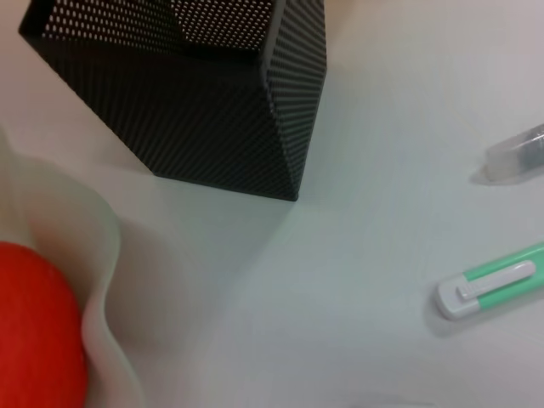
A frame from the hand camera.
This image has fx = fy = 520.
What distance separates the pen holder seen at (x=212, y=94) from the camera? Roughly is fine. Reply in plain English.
The depth of the pen holder seen at (x=212, y=94) is 6 in.

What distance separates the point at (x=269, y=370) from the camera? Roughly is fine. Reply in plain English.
The depth of the point at (x=269, y=370) is 9 in.

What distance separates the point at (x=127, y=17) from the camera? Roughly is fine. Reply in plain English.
The depth of the point at (x=127, y=17) is 8 in.

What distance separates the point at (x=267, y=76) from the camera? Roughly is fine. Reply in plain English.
The depth of the point at (x=267, y=76) is 6 in.

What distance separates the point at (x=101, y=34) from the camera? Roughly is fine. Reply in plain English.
The depth of the point at (x=101, y=34) is 7 in.

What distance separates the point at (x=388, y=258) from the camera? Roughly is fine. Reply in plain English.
The depth of the point at (x=388, y=258) is 9 in.

